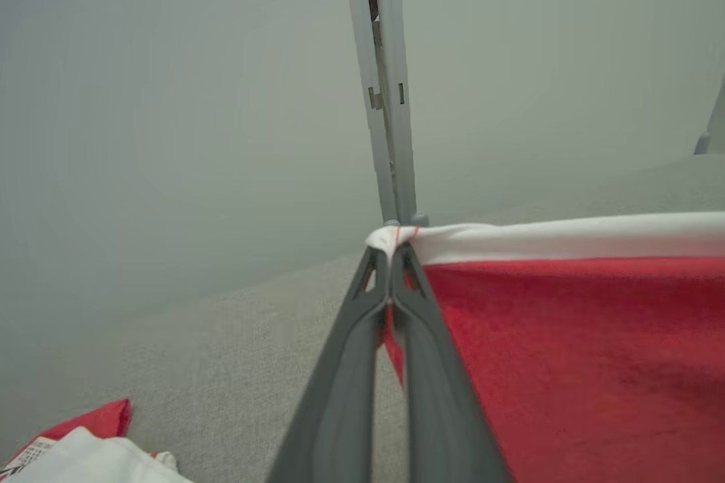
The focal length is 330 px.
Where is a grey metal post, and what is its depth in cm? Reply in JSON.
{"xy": [391, 104], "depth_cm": 56.9}
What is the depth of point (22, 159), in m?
0.431
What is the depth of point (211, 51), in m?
0.452
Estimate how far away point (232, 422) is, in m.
0.209
